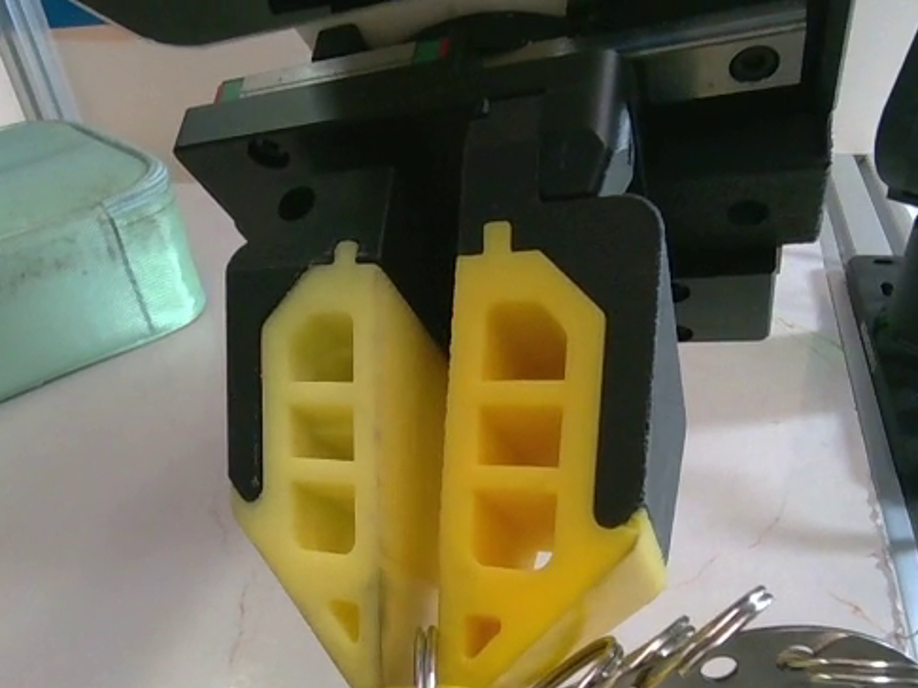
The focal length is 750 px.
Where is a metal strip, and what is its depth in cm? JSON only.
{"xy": [42, 84], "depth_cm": 74.6}
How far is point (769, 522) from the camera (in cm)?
28.5
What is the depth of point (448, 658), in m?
0.097
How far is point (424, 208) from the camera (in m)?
0.118
